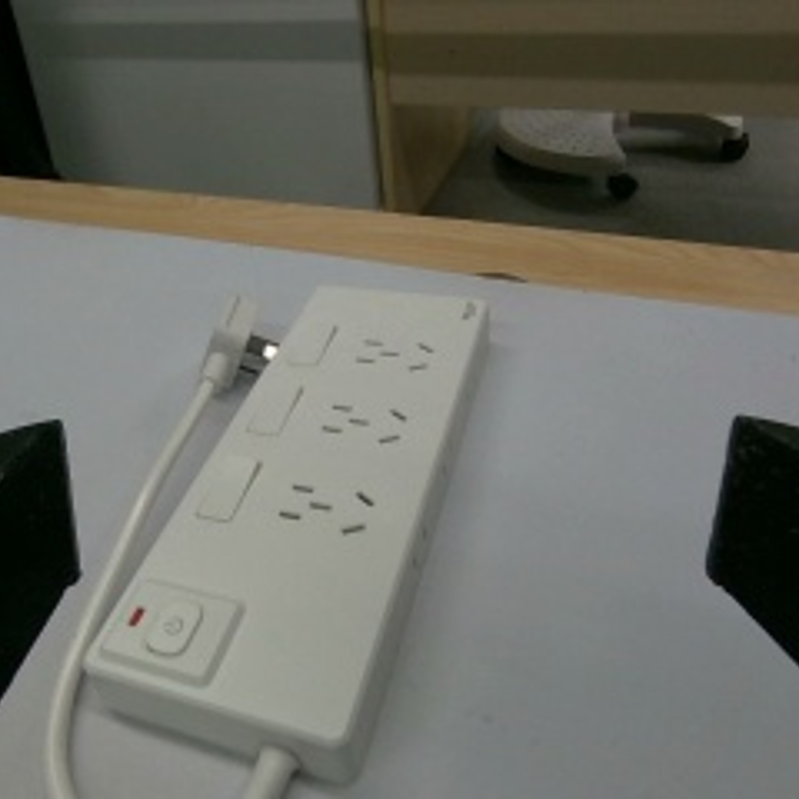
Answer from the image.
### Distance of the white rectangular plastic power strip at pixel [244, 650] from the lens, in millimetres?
~214 millimetres

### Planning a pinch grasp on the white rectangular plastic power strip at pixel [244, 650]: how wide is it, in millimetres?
~87 millimetres

